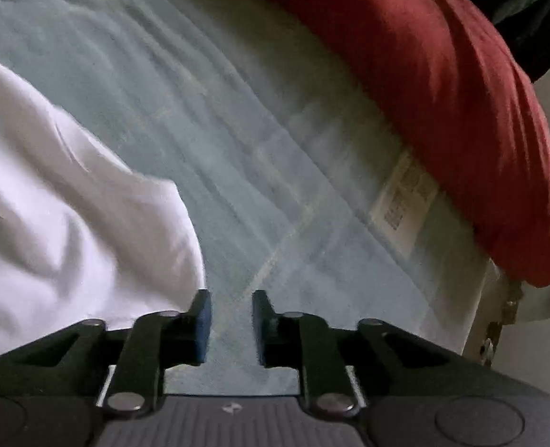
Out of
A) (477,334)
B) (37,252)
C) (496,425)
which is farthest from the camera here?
(477,334)

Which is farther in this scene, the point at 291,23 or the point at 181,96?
the point at 291,23

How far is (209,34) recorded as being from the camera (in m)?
0.330

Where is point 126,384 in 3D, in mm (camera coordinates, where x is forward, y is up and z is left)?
(60, -32, 28)

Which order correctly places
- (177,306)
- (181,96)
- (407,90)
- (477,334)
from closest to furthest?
(177,306)
(181,96)
(407,90)
(477,334)

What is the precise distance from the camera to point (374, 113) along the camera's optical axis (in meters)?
0.428

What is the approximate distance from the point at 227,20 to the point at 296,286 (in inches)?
11.51

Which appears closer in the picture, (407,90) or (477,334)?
(407,90)

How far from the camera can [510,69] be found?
0.441 meters

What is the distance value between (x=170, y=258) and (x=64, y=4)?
275 millimetres

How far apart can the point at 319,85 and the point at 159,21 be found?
0.632 feet

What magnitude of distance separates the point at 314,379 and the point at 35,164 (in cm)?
23.8

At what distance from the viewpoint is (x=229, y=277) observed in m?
0.276

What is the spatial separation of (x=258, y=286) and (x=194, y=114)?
0.518 feet

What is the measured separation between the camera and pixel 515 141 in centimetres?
40.7

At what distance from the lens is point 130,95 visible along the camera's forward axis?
0.267 meters

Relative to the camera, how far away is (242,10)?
364 mm

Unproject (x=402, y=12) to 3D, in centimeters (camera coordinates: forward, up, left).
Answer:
(36.8, 26.1, -16.9)

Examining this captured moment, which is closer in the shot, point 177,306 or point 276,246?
point 177,306

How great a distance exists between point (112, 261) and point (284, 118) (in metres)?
0.217

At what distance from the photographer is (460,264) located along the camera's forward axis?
45.6 cm

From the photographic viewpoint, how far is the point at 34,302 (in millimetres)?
190

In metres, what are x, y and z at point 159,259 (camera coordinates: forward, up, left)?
(0.246, -0.026, 0.083)
